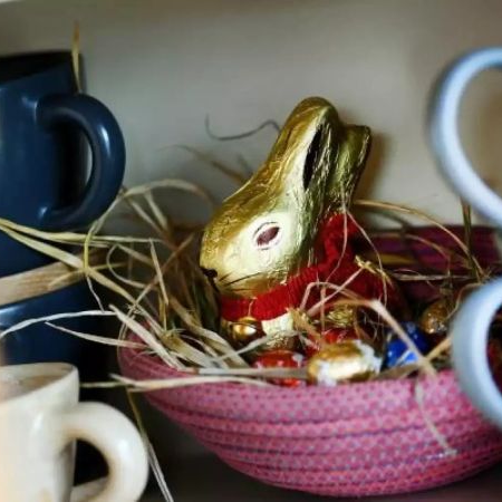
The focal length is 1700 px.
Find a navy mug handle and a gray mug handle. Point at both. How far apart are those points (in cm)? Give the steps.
Navy mug handle: pixel (100, 156), depth ≈ 79.2 cm
Gray mug handle: pixel (453, 147), depth ≈ 62.1 cm
Offset across the image ≈ 14.7 cm
Depth offset = 79.2 - 62.1 = 17.1 cm
Straight-line distance = sqrt(offset across the image^2 + depth offset^2) = sqrt(14.7^2 + 17.1^2) = 22.5 cm
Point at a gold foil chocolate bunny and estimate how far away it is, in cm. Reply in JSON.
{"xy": [292, 233], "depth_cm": 77.9}
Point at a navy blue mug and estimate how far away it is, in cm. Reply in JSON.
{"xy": [31, 150], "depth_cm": 79.5}
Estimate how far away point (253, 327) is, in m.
0.782
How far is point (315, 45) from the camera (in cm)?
87.4
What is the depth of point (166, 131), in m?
0.919
